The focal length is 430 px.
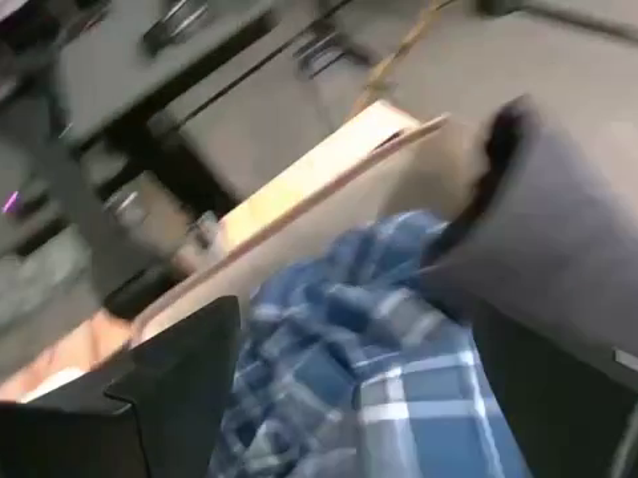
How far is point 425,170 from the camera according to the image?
36.2 cm

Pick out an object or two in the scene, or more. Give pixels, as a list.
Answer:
- plaid cloth (352, 385)

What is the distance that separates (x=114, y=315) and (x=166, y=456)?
409 millimetres

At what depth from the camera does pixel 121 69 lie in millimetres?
740

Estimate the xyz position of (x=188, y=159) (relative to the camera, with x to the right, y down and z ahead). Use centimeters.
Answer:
(-23.6, -14.3, 77.4)

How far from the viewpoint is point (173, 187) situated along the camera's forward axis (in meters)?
0.792

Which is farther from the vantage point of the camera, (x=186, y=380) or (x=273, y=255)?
(x=273, y=255)

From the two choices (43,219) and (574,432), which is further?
(43,219)

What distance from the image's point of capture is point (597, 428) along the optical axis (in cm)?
6.6

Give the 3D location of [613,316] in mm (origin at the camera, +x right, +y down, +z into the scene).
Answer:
(130, 34, 190)

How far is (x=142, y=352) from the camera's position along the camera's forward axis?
2.83 inches

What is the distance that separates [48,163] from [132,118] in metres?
0.265

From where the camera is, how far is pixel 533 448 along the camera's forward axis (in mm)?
82

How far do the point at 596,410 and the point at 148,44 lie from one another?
2.726 ft

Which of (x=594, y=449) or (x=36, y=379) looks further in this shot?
(x=36, y=379)

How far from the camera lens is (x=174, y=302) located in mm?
356

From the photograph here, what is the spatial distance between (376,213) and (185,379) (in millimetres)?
304

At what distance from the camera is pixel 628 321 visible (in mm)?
189
